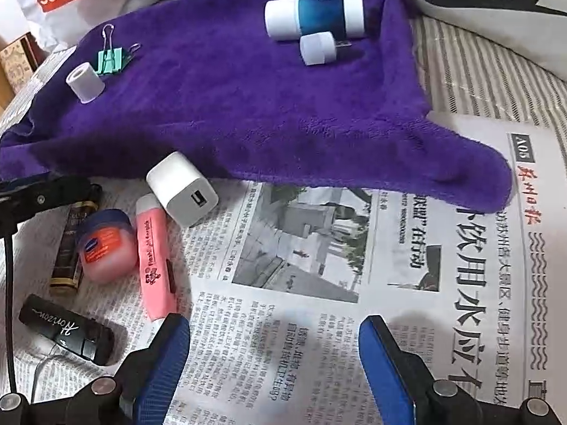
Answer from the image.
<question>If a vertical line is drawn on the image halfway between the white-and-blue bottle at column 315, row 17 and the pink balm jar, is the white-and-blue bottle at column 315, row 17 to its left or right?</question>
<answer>Right</answer>
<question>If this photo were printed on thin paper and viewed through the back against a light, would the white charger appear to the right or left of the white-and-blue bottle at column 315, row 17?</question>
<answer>Right</answer>
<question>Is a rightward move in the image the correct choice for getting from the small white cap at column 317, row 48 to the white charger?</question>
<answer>No</answer>
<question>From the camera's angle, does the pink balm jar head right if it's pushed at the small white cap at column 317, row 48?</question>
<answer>Yes</answer>
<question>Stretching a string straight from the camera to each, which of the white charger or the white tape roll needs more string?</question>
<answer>The white tape roll</answer>
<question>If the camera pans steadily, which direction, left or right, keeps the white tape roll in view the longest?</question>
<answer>Left</answer>
